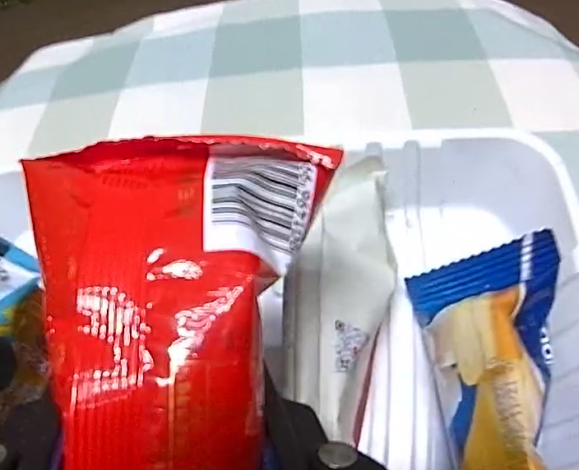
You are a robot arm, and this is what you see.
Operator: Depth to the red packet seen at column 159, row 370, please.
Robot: 80 millimeters
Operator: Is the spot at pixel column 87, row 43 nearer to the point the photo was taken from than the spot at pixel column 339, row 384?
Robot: no
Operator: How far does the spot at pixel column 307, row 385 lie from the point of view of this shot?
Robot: 130 millimeters
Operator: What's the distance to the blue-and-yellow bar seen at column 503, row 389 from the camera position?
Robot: 129 millimeters
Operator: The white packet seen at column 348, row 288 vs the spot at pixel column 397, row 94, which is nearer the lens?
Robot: the white packet seen at column 348, row 288
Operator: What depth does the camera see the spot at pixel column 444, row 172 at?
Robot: 199 millimeters
